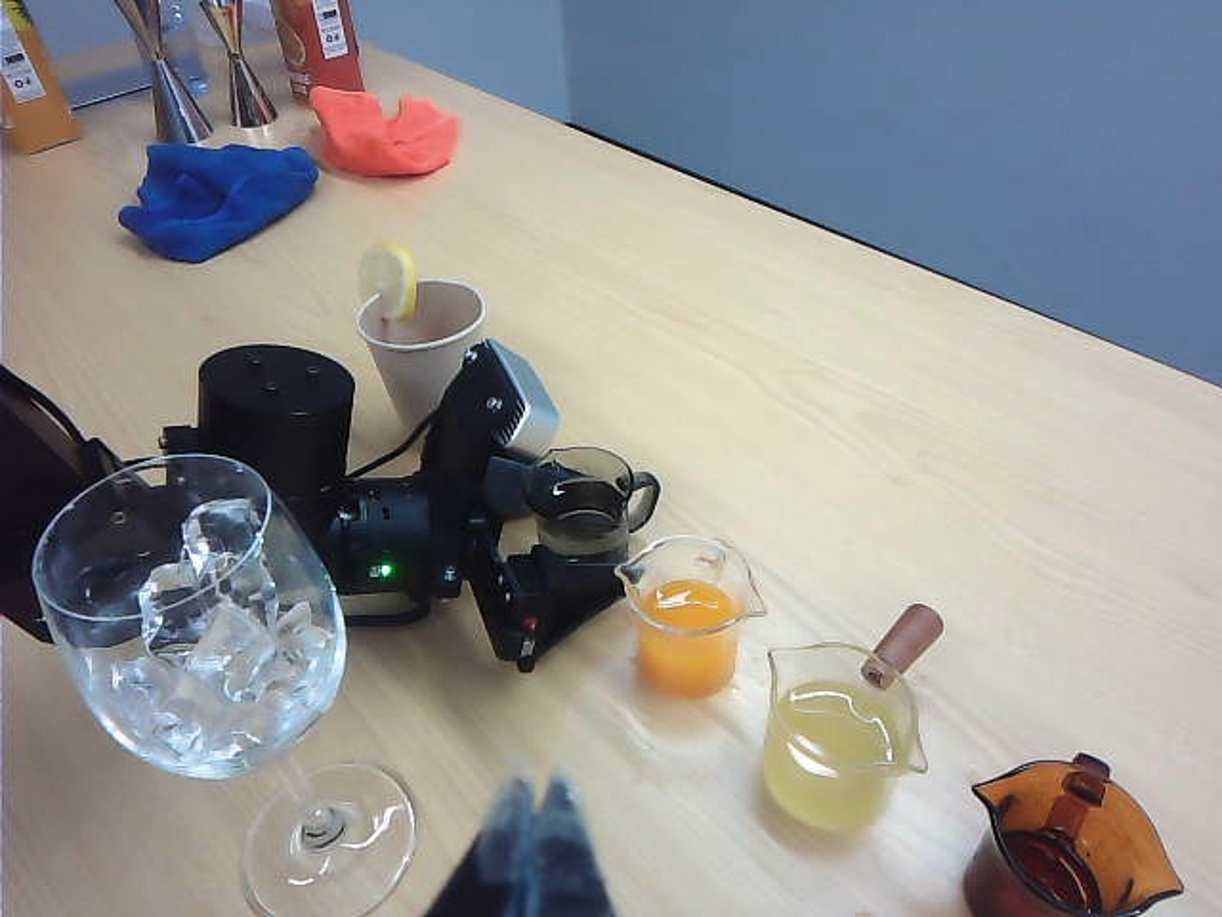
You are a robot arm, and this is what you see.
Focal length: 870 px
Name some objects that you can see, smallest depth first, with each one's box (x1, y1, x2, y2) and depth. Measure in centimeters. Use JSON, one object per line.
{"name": "amber glass pitcher", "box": [964, 753, 1184, 917], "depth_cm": 34.7}
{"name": "glass of orange liquid", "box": [615, 535, 766, 697], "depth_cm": 41.8}
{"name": "white paper cup", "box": [357, 279, 487, 432], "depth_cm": 49.7}
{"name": "lemon slice", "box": [357, 241, 418, 319], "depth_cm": 52.6}
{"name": "blue cloth", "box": [118, 143, 319, 262], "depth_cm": 78.1}
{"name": "red cloth", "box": [309, 86, 458, 176], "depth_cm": 85.4}
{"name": "metal jigger", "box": [115, 0, 212, 143], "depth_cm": 93.9}
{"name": "red bottle", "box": [273, 0, 365, 101], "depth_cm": 95.7}
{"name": "metal jigger", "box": [200, 0, 277, 128], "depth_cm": 97.2}

